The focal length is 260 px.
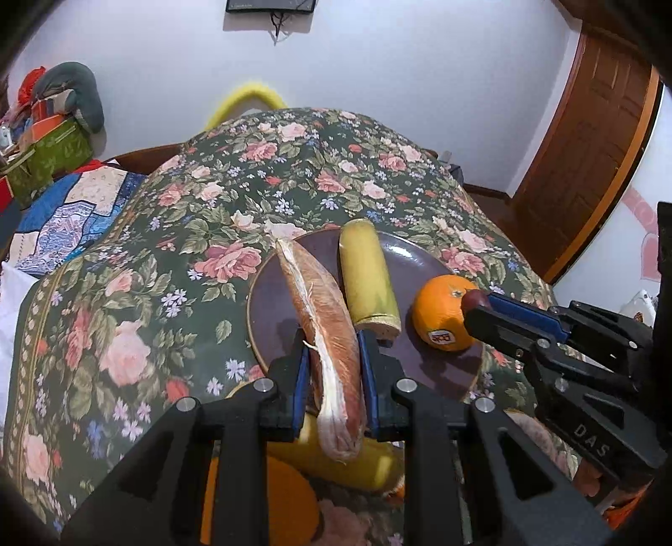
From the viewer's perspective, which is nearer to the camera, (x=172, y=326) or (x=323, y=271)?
(x=323, y=271)

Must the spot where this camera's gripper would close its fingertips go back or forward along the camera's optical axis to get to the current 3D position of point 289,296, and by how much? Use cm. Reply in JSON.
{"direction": "forward", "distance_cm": 7.1}

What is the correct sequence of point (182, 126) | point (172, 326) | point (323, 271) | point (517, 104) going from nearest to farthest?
1. point (323, 271)
2. point (172, 326)
3. point (182, 126)
4. point (517, 104)

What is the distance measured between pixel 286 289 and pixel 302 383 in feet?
0.42

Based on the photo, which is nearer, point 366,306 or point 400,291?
point 366,306

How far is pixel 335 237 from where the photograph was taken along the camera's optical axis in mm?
251

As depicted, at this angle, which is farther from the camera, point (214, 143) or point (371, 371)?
point (214, 143)

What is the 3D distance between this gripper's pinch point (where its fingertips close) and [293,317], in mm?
68

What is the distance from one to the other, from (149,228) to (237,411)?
13.19 inches

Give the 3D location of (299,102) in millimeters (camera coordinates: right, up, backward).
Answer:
(-195, 873, -1120)

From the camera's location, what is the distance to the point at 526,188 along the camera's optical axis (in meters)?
1.66

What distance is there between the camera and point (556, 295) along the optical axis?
1002 mm

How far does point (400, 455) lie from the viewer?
11.6cm

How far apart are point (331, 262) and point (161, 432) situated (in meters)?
0.20

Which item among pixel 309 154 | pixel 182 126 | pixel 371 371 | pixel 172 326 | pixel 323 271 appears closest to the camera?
pixel 371 371

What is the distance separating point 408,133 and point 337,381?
1.64m

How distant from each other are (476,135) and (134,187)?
6.384 ft

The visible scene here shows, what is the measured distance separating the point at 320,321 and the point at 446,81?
1.66 metres

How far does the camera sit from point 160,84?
2.597 feet

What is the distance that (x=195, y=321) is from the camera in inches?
6.58

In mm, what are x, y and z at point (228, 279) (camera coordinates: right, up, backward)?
(-92, -7, -205)

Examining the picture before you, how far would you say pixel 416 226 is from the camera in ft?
1.06

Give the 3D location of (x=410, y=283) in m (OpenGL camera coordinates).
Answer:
(0.069, -0.012, -0.235)

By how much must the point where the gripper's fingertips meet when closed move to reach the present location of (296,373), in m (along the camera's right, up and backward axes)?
(-0.014, -0.001, 0.046)

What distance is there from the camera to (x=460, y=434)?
62mm

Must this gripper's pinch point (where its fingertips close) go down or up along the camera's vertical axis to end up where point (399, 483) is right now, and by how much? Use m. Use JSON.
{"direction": "down", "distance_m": 0.083}

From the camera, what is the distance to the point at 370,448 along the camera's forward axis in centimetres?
11.7
